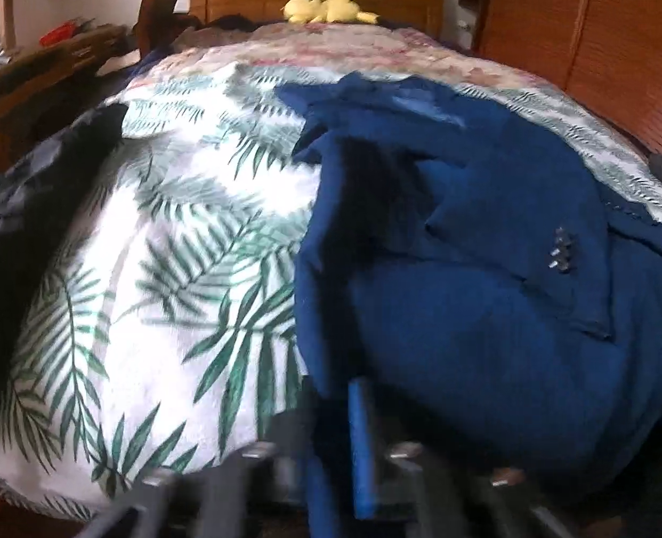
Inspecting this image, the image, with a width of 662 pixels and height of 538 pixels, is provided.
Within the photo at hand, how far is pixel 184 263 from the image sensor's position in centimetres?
17.4

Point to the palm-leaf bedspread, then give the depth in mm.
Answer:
(169, 278), 165 mm

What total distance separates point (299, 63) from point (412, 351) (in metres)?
0.81

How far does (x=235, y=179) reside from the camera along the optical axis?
247mm

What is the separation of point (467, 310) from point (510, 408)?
0.179ft

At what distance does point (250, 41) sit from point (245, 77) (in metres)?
0.87

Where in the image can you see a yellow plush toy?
(324, 6)

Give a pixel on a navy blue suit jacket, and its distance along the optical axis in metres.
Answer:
[473,278], 0.169 metres

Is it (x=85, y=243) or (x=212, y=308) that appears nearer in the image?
(x=212, y=308)

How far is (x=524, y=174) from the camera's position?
268 millimetres

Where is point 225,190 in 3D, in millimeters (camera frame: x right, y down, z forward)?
(-80, -61, 236)

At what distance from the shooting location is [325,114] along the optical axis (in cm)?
31.7

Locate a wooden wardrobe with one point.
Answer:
[606,43]

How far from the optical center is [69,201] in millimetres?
209

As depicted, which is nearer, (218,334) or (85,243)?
(218,334)

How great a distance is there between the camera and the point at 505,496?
0.05 m

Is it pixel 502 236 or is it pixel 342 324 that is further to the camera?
pixel 502 236

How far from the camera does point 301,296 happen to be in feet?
0.47

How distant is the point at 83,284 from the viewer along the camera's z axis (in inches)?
6.31

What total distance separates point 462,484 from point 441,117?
491 millimetres

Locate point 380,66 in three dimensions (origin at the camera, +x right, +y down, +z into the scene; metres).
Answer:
(0.133, -0.563, 0.775)
